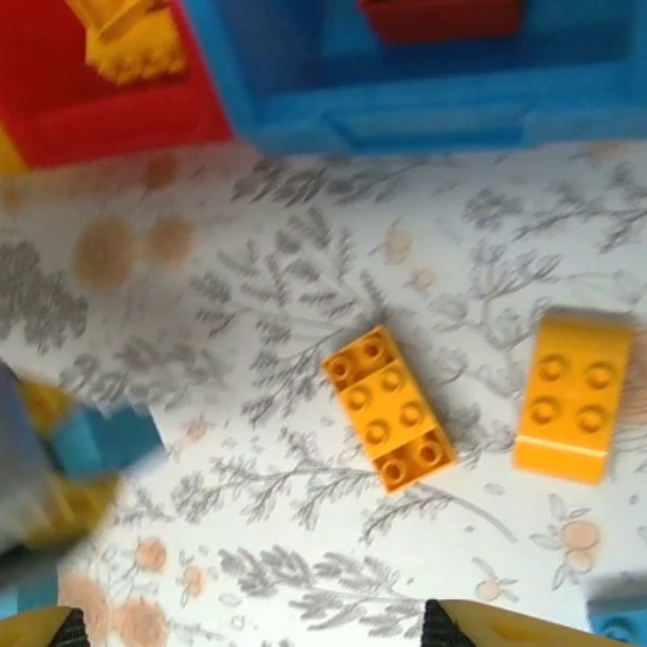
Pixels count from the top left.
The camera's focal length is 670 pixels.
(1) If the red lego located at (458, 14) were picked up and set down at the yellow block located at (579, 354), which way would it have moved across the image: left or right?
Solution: right
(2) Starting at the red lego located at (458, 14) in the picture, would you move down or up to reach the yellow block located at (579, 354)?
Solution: down
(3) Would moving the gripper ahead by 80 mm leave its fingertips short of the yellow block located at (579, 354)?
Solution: yes
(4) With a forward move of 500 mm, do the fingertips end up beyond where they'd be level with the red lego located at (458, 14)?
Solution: yes
